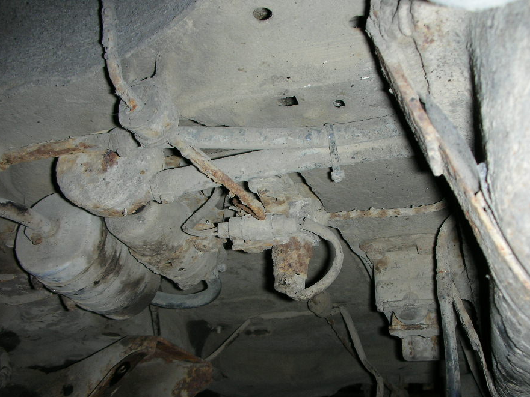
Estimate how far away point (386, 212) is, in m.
0.575
